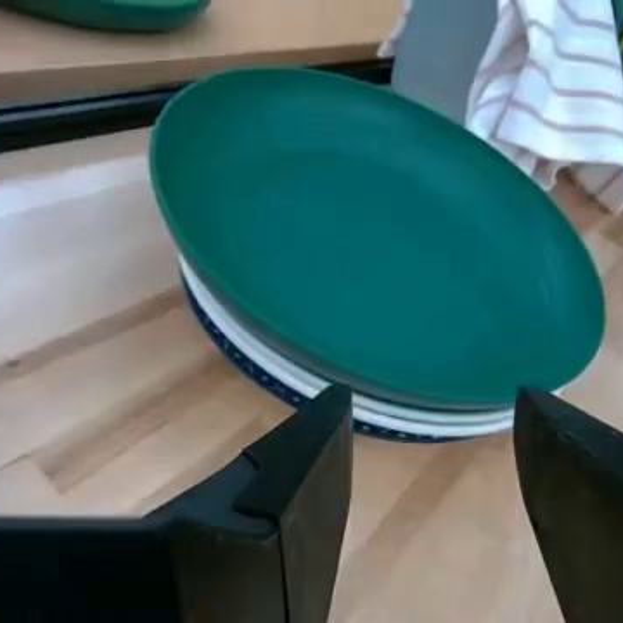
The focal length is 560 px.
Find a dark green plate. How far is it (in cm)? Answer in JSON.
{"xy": [372, 234], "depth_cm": 34.5}
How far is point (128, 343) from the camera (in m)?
0.264
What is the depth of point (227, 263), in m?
0.278
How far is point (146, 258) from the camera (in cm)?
30.7
